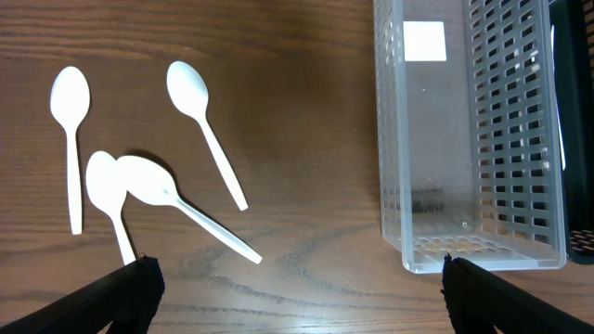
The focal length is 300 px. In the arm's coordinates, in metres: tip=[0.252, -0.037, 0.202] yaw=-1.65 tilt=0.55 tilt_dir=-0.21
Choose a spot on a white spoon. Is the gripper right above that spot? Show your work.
White spoon: at (149, 182)
Going straight down, the gripper lands at: (281, 219)
Error right in the picture ≈ -0.130 m
Error up in the picture ≈ 0.036 m
Picture right, in the arm's axes = (cos(yaw), sin(yaw)) = (cos(-1.65), sin(-1.65)) = (-0.079, -0.997)
Picture up, in the arm's axes = (-sin(yaw), cos(yaw)) = (0.997, -0.079)
Move = error right × picture right + error up × picture up = -0.130 × (-0.079, -0.997) + 0.036 × (0.997, -0.079) = (0.046, 0.127) m
Goal = tip + move = (0.252, -0.037) + (0.046, 0.127) = (0.298, 0.090) m
Length of the move = √(0.046² + 0.127²) = 0.135 m
Lined up (within 0.02 m)? 0.135 ≥ 0.02, so no
